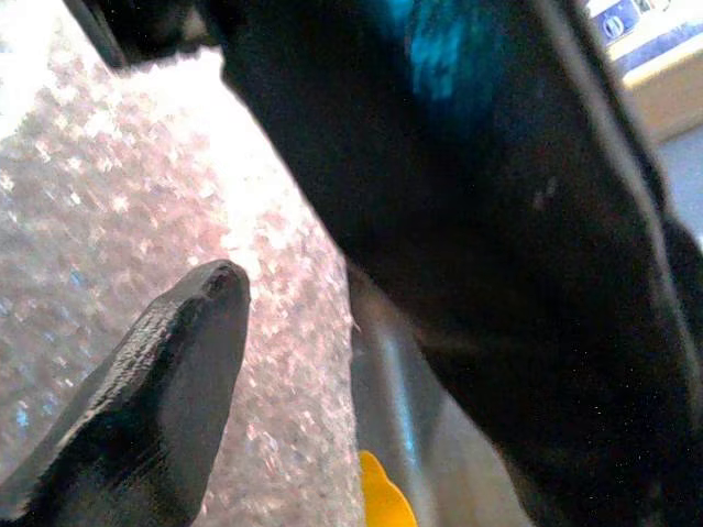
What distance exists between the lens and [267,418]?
109mm

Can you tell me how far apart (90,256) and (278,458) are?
6.3 cm

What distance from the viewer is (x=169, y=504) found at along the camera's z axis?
2.52 inches

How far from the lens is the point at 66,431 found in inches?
2.10

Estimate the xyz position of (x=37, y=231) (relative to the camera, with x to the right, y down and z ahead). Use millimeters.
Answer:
(-60, -6, 84)

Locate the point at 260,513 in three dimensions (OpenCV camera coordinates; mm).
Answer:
(-21, 57, 100)

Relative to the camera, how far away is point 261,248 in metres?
0.12

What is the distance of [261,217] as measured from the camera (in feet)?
0.39

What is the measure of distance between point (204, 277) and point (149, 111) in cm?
4.6

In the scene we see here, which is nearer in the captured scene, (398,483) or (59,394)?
(59,394)

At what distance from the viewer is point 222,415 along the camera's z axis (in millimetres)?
80

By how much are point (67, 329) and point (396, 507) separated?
1.164 feet

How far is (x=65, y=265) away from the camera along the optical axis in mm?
87

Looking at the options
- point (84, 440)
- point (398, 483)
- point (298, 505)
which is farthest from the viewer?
point (398, 483)

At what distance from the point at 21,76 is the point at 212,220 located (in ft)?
0.16

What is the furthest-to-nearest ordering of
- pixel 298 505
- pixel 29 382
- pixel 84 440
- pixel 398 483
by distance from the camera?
pixel 398 483, pixel 298 505, pixel 29 382, pixel 84 440

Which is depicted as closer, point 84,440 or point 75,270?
point 84,440

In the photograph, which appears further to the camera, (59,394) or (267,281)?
(267,281)

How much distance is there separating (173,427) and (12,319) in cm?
4.2

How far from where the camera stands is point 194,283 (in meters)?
0.08

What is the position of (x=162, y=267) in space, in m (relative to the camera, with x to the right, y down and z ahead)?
(-0.042, 0.001, 0.099)

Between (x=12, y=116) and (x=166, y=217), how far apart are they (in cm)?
3.5

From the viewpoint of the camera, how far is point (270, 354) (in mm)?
113
